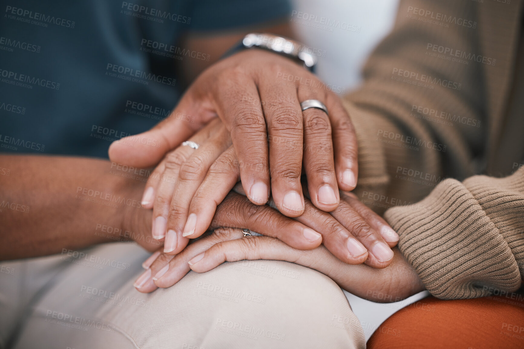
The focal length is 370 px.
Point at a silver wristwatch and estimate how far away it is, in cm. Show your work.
Position in the image: (279, 47)
Opposite edges: (243, 37), (316, 58)
Size in the image = sqrt((316 - 243)^2 + (58 - 37)^2) = 76 px
Physical size: about 5.5 cm
Distance = focal length * physical size / size in the image = 370 * 5.5 / 76 = 26.8 cm
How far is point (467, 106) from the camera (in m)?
0.271
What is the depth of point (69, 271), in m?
0.230
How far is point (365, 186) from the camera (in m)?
0.237
